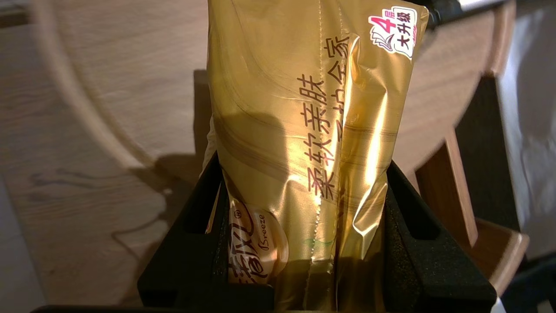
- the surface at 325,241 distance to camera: 3 inches
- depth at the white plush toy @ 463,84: White plush toy not found
